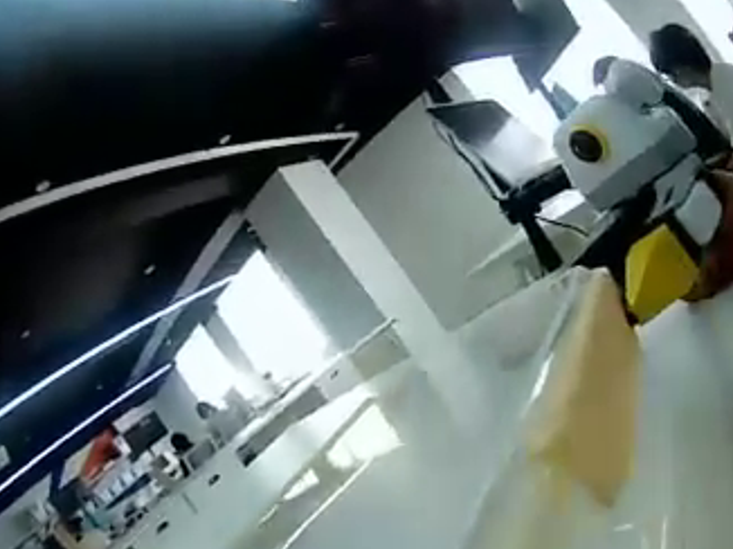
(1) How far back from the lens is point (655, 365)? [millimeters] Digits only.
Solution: 235
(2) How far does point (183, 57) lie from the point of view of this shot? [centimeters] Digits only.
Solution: 272.3
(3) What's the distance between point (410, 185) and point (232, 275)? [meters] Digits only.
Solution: 2.381
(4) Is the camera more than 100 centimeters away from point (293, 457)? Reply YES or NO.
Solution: NO.
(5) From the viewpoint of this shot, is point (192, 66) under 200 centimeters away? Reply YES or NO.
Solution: NO.
